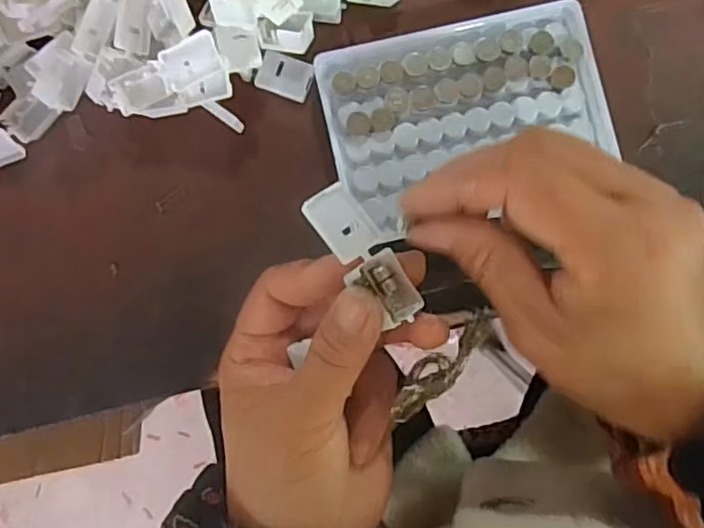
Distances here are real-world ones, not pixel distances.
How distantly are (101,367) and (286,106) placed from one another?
156 millimetres

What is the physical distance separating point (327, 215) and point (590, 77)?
157mm

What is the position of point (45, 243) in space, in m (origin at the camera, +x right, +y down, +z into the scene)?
(-0.153, -0.010, 0.313)

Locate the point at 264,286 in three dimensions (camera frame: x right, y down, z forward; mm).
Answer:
(-35, 9, 252)

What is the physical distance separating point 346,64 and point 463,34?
59 mm

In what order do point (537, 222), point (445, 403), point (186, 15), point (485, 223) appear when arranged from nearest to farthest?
point (537, 222), point (485, 223), point (186, 15), point (445, 403)

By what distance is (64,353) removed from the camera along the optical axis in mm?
310

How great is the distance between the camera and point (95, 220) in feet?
1.028

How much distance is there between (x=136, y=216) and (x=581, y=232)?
0.712 ft

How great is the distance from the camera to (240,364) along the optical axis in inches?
10.12

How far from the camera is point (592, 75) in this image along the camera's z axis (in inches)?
11.75

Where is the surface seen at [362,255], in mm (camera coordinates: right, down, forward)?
(4, -3, 231)

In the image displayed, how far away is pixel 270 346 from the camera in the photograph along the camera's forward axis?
0.257 metres

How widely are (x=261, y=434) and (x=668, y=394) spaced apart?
0.467 ft

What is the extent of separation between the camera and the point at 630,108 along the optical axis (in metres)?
0.315

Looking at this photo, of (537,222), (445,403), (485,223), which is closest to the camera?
(537,222)

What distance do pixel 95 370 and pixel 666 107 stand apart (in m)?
0.311

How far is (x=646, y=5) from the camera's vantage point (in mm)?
316

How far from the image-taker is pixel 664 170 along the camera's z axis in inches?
12.44

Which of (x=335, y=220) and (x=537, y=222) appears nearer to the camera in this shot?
(x=537, y=222)

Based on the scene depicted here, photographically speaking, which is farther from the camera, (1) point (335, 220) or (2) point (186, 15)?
(2) point (186, 15)

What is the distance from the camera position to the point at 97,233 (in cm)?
31.3

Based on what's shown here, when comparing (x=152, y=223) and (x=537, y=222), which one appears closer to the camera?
(x=537, y=222)
